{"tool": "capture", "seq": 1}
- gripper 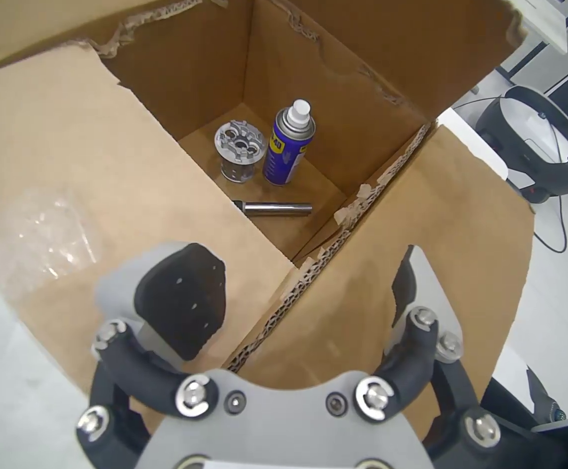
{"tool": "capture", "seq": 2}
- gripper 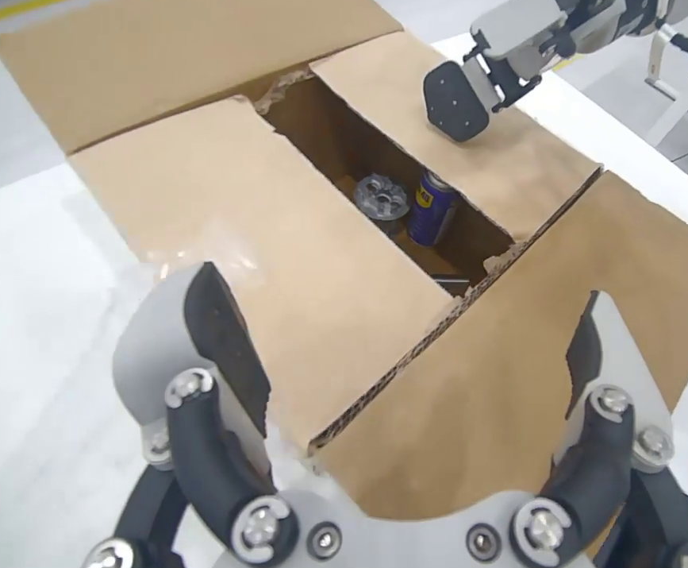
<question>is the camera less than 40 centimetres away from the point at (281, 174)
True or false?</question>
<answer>True</answer>
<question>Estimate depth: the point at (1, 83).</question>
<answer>142.9 centimetres, roughly.</answer>
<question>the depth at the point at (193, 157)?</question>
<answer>Approximately 25.6 centimetres.</answer>
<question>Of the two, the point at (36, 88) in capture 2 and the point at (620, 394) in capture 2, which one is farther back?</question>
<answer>The point at (36, 88) in capture 2 is further away.</answer>
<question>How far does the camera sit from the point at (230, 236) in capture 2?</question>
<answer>23.0 centimetres.</answer>
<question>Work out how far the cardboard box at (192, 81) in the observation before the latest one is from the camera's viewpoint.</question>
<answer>The depth is 27.3 centimetres.</answer>
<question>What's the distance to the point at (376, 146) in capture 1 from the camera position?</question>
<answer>Somewhere near 27.1 centimetres.</answer>
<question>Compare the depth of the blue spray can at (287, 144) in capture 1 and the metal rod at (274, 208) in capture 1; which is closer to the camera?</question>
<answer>the blue spray can</answer>
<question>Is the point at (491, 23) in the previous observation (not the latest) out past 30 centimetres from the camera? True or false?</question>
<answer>False</answer>
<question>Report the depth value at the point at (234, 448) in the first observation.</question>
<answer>Roughly 5.0 centimetres.</answer>
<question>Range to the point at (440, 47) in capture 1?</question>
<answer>It's roughly 17.3 centimetres from the lens.</answer>
